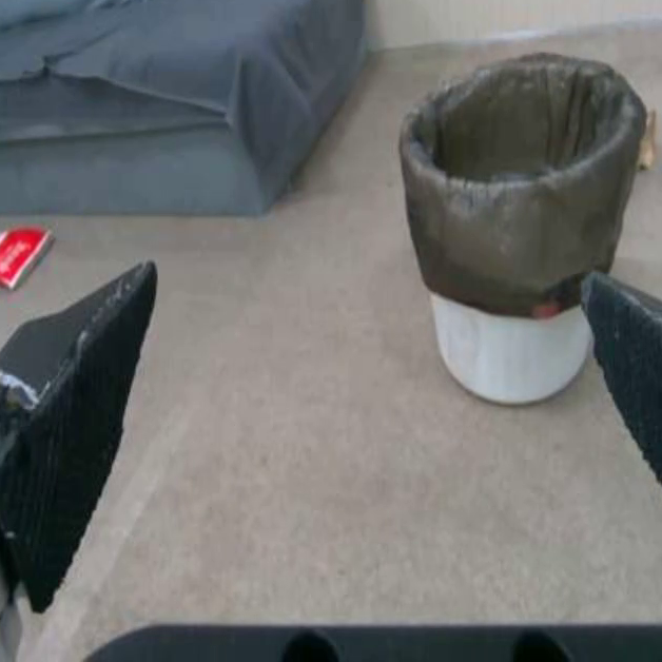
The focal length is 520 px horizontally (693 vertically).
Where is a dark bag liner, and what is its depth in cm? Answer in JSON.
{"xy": [520, 154], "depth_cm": 72.1}
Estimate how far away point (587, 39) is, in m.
1.345
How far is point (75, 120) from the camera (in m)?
1.160
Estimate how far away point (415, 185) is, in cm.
57.1
